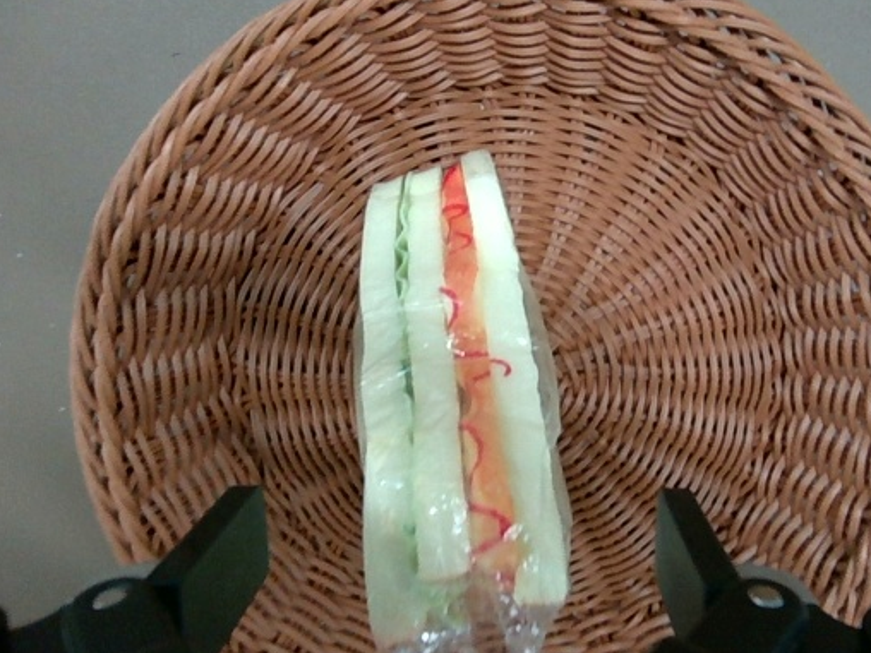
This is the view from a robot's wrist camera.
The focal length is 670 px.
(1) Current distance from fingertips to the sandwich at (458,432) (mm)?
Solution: I estimate 16 mm.
